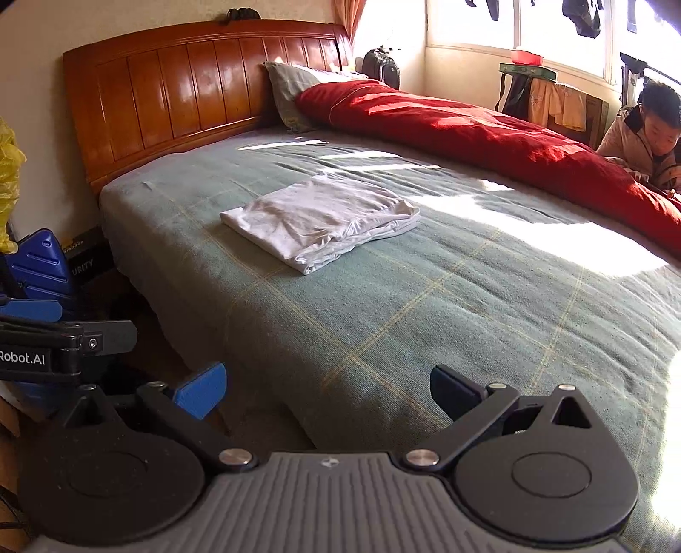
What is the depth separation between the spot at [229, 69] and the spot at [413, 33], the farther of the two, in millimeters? Roughly 836 millimeters.
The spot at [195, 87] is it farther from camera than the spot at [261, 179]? Yes.
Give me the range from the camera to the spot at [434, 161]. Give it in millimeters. Roughly 843 millimeters.
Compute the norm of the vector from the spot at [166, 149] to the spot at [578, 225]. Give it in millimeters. Roughly 1302 millimeters.
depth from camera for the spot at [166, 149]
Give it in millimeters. Roughly 975 millimeters.
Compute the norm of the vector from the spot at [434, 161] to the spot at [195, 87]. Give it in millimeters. Roughly 927 millimeters.
